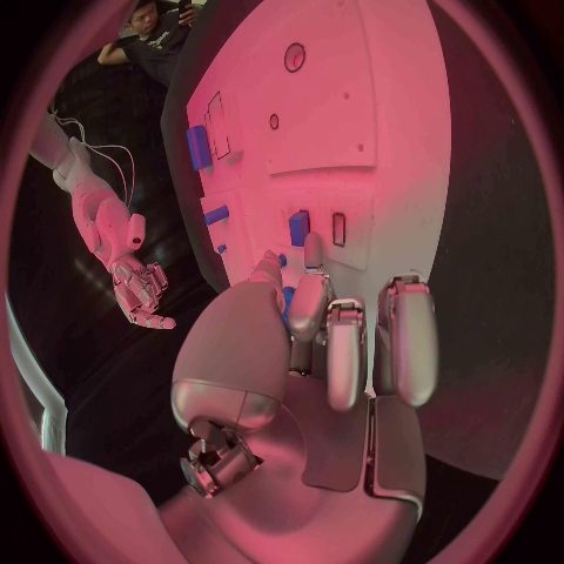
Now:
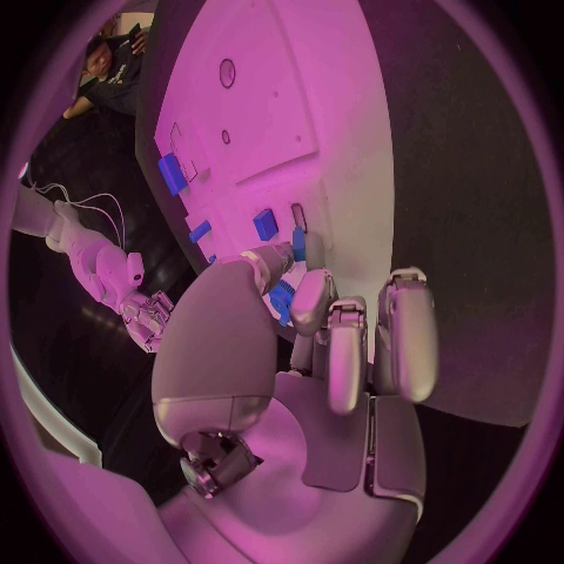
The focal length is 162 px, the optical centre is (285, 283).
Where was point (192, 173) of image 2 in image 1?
[223, 150]
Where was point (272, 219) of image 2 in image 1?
[307, 223]
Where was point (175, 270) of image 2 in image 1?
[174, 252]
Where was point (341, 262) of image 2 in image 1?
[370, 286]
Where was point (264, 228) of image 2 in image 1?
[302, 232]
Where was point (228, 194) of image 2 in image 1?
[258, 184]
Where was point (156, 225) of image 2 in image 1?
[165, 200]
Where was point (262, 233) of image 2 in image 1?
[298, 236]
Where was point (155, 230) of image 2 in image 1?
[163, 206]
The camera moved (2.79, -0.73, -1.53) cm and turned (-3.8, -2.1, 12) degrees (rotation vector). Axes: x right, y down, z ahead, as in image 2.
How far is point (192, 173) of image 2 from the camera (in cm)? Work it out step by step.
Match in image 1: (223, 150)
Lens distortion: too large to triangulate
Depth ≈ 18.0 cm
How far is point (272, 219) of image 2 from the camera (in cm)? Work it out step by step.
Match in image 1: (307, 223)
Lens distortion: too large to triangulate
Depth ≈ 15.8 cm
